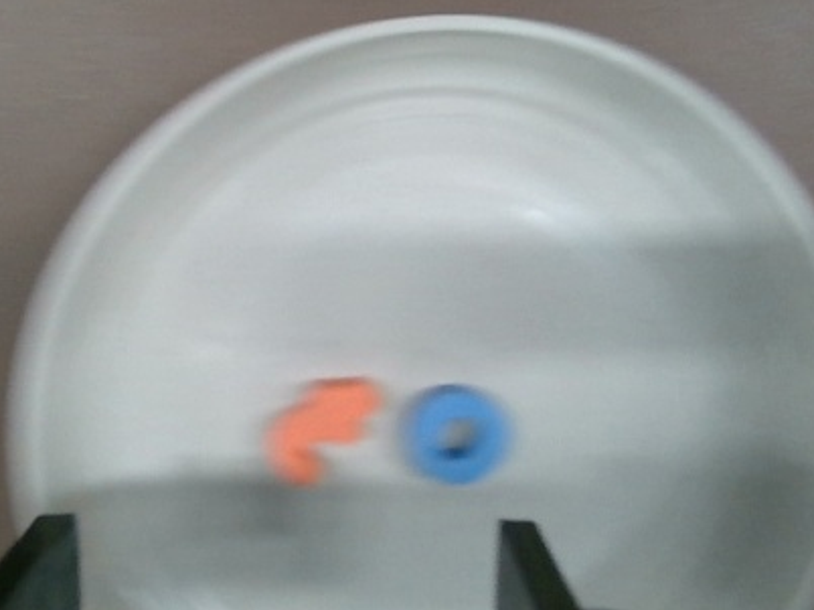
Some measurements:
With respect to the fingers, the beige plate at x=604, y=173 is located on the right.
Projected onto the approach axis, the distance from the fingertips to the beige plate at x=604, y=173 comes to 36 mm.
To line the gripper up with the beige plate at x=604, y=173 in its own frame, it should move 74 mm right and 77 mm up.
